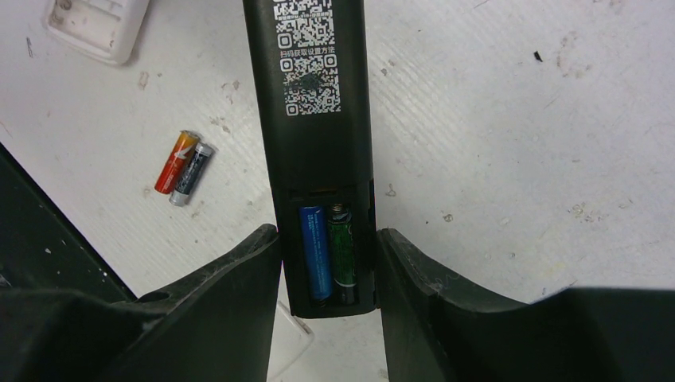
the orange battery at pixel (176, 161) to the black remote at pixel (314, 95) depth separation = 0.097 metres
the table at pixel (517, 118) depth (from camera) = 0.196 metres
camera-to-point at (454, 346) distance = 0.055 metres
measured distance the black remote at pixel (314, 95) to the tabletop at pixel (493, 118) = 0.128 metres
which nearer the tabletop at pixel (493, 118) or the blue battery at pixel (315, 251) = the blue battery
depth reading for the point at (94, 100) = 0.227 metres
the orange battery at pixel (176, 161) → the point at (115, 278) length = 0.100 metres
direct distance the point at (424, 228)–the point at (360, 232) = 0.085 metres
